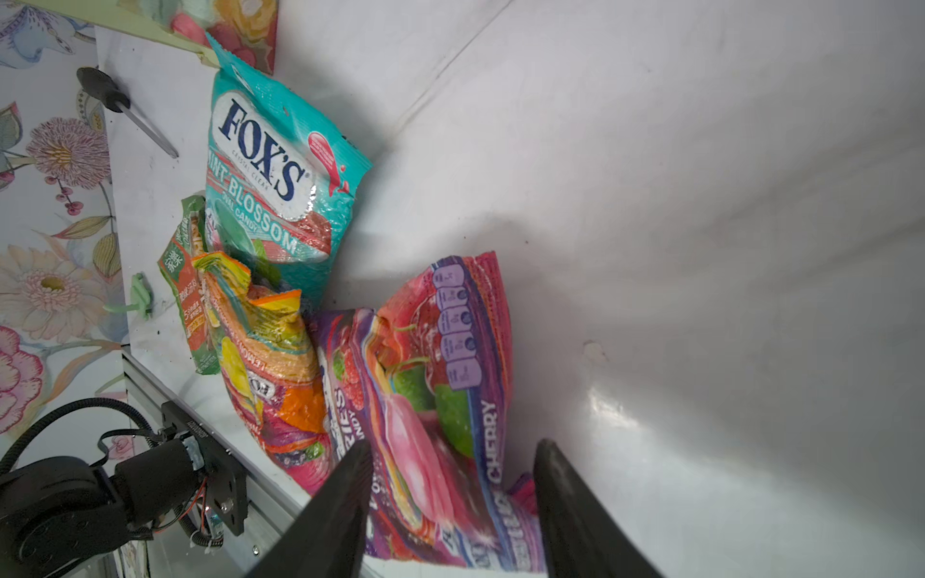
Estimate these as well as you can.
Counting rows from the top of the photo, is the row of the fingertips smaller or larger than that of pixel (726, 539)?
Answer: smaller
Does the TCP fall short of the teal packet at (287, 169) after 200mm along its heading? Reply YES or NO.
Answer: NO
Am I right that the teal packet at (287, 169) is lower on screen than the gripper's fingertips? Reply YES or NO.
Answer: NO
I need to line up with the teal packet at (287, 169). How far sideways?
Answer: left: 82mm
